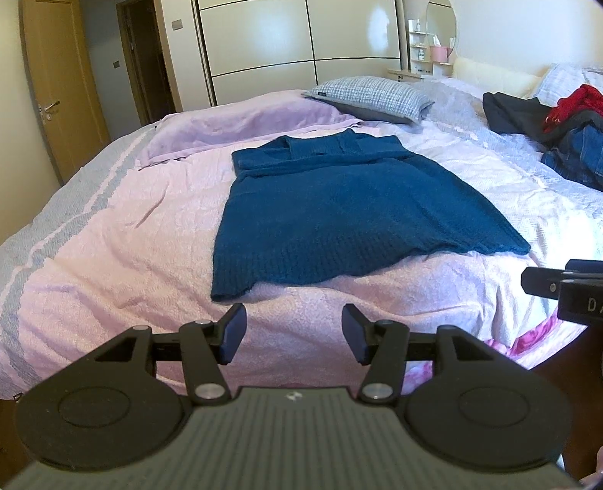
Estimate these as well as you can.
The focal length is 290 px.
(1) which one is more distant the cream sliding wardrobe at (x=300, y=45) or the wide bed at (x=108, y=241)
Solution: cream sliding wardrobe
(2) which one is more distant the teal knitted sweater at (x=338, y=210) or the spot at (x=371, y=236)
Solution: teal knitted sweater at (x=338, y=210)
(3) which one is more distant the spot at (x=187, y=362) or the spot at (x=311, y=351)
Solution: spot at (x=311, y=351)
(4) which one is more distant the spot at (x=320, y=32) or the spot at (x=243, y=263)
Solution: spot at (x=320, y=32)
